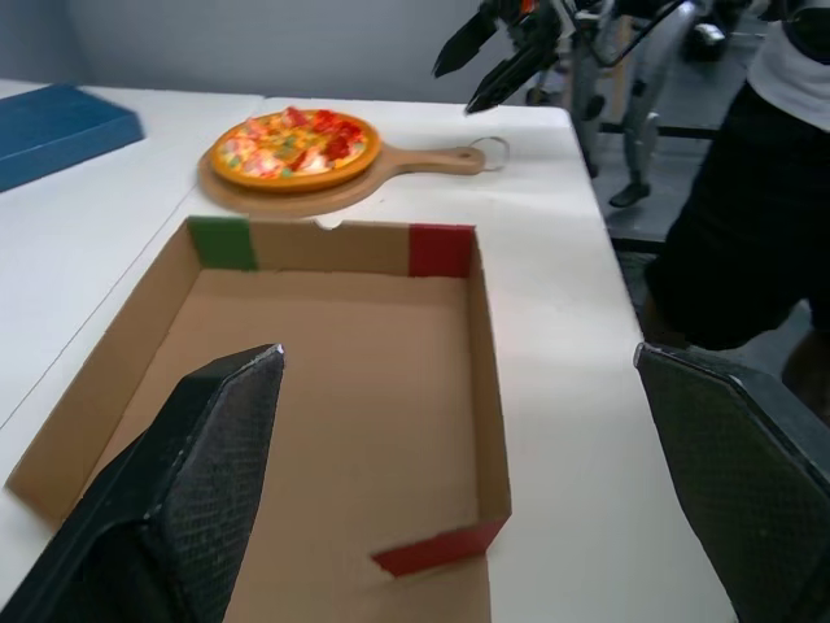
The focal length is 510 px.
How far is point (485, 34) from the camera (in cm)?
48.3
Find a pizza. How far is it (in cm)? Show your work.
Position in the image: (289, 143)
Opposite edges: (217, 146), (365, 137)
Apparent size = √((365 - 217)² + (146 - 137)²) = 148 px
True size ≈ 14.2 cm
Depth = focal length × true size / apparent size = 510 × 14.2 / 148 = 48.9 cm
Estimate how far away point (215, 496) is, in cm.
6.8
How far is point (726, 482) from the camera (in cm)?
7.4
